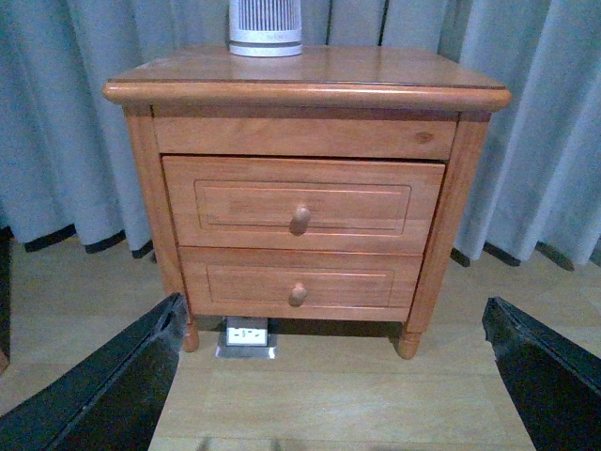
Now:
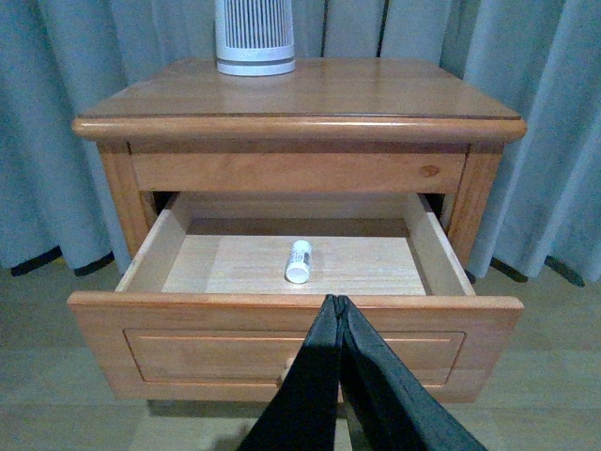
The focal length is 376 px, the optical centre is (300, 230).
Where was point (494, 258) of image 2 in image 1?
[488, 243]
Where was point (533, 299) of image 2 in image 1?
[525, 281]
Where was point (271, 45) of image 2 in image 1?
[281, 28]
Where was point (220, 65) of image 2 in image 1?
[232, 47]
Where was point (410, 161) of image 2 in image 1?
[406, 127]
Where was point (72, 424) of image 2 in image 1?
hidden
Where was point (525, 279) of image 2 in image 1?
[517, 263]
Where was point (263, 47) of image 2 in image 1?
[273, 30]
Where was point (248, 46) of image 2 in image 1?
[259, 29]
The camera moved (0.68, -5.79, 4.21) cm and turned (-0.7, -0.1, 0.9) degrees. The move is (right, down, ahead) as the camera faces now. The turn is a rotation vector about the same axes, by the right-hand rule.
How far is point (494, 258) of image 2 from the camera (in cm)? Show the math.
In image 1: (488, 243)
Lens distortion: small
With the camera's turn undone = (488, 243) rotated by (0.7, 0.1, -0.9) degrees = (489, 235)
Disparity in y = 235 - 258 = -23 px
Pixels from centre = 235 - 230 = 5 px
Depth = (focal length × move down - pixels from centre × move ahead) / disparity = (376 × (-5.79) - 5 × 4.21) / (-23) = (-2177.04 - 21.05) / (-23) = -2198.09 / (-23) = 95.6 cm
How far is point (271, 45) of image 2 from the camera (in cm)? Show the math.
In image 1: (281, 28)
Lens distortion: small
With the camera's turn undone = (281, 28) rotated by (0.7, 0.1, -0.9) degrees = (278, 22)
Disparity in y = 22 - 45 = -23 px
Pixels from centre = 22 - 230 = -208 px
Depth = (focal length × move down - pixels from centre × move ahead) / disparity = (376 × (-5.79) - (-208) × 4.21) / (-23) = (-2177.04 - (-875.68)) / (-23) = -1301.36 / (-23) = 56.6 cm
